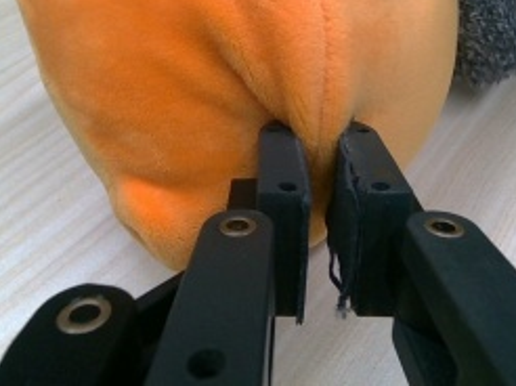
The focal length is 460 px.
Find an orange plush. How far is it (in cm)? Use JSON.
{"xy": [235, 5], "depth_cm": 8.2}
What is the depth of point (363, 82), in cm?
9.3
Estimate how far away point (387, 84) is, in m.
0.099
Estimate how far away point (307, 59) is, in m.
0.084
